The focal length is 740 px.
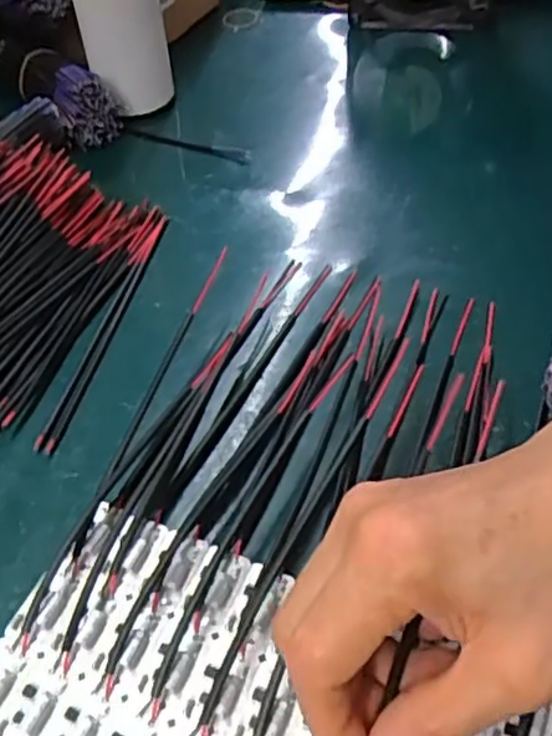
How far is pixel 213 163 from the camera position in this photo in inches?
20.63

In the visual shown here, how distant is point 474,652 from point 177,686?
0.113 meters

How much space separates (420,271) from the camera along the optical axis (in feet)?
1.417

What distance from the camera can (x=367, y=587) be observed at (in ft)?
0.697

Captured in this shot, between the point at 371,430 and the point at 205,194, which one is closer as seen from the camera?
the point at 371,430

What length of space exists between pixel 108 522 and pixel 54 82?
14.66 inches

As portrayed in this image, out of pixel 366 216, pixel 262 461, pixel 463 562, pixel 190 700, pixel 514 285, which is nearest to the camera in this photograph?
pixel 463 562

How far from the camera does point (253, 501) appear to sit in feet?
1.101

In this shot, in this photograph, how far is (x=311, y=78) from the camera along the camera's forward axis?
1.983ft

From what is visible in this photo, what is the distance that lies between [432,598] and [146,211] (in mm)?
342

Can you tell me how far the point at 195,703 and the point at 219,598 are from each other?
0.040 m

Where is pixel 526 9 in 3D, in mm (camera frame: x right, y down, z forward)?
(211, -305, 641)

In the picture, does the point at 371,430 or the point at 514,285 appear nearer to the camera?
the point at 371,430

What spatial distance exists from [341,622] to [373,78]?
505 mm

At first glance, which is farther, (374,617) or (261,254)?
(261,254)

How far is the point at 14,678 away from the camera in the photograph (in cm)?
28.0

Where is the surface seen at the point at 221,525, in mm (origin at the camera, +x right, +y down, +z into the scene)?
(-25, 69, 327)

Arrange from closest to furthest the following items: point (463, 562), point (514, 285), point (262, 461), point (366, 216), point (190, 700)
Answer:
point (463, 562) → point (190, 700) → point (262, 461) → point (514, 285) → point (366, 216)

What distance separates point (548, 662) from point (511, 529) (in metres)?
0.037

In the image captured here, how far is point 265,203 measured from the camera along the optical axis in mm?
484

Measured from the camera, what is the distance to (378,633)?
21.6cm

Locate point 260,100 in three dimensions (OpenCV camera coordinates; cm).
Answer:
(-1.3, -21.3, 58.1)

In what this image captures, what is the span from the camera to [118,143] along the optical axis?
1.801 feet
